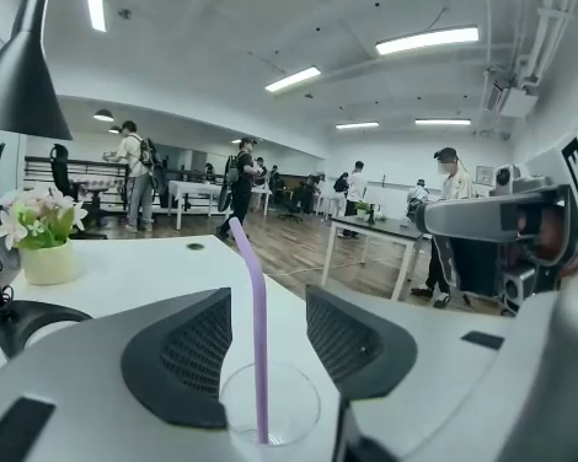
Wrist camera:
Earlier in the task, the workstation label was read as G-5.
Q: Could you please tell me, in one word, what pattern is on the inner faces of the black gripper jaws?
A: Grid
Q: Is the distance from the camera to point 260,125 smaller than the distance from the camera to point 144,285?
A: No.
Q: Find the distance between the white worktop at 132,266 and the camera.
A: 0.39 metres.
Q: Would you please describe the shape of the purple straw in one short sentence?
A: It is a long, thin tube with a slight bend near the top.
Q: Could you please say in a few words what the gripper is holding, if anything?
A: Nothing, its jaws are open
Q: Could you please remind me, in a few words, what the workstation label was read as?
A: Workstation label G-5
